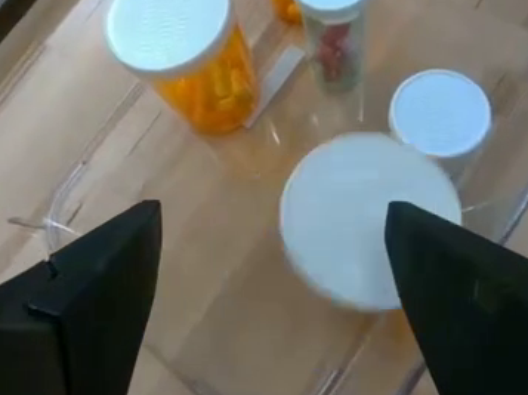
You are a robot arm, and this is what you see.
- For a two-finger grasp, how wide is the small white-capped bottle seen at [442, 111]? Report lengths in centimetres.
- 2.7 cm
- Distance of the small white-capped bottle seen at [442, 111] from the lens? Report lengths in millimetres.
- 136 mm
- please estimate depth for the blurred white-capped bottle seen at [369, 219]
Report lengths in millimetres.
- 131 mm
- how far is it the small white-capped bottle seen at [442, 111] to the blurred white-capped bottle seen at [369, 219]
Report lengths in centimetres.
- 3.8 cm
